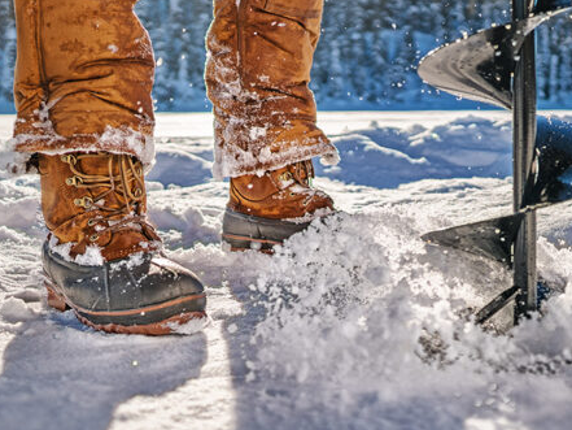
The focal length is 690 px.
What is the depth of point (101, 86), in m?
0.906
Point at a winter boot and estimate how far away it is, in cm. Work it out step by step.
Position in the image: (118, 244)
Edges: (56, 155), (158, 333)
Span in pixels = sqrt((158 - 56)**2 + (333 - 155)**2) = 205 px
Real span ~ 26.1 cm
Distance = focal length * real span / span in pixels = 690 * 26.1 / 205 = 87.8 cm
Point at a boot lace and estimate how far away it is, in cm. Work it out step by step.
Position in the image: (112, 195)
Edges: (73, 153), (152, 240)
Span in pixels = sqrt((152 - 73)**2 + (240 - 153)**2) = 118 px
Real span ~ 15.6 cm
Distance = focal length * real span / span in pixels = 690 * 15.6 / 118 = 91.2 cm
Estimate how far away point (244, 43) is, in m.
1.182
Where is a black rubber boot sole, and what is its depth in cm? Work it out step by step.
Position in the image: (135, 316)
Edges: (48, 305), (202, 317)
Span in pixels = sqrt((202 - 48)**2 + (317 - 305)**2) = 154 px
Real span ~ 18.3 cm
Distance = focal length * real span / span in pixels = 690 * 18.3 / 154 = 82.0 cm
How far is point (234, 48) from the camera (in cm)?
119.5
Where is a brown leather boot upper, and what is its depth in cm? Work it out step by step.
Position in the image: (96, 203)
Edges: (38, 157), (157, 247)
Span in pixels = sqrt((157 - 38)**2 + (247 - 157)**2) = 149 px
Real span ~ 19.6 cm
Distance = focal length * real span / span in pixels = 690 * 19.6 / 149 = 90.8 cm
